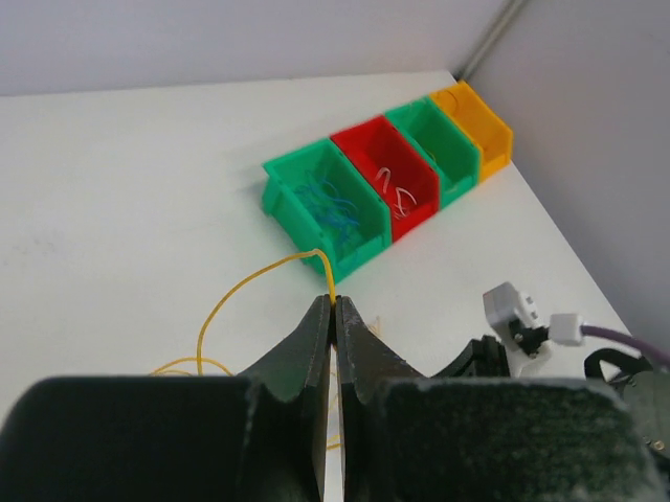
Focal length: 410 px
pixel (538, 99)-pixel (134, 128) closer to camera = pixel (134, 128)
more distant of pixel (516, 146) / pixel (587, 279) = pixel (516, 146)
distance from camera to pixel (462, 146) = 71.1 cm
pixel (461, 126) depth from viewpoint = 81.9 cm
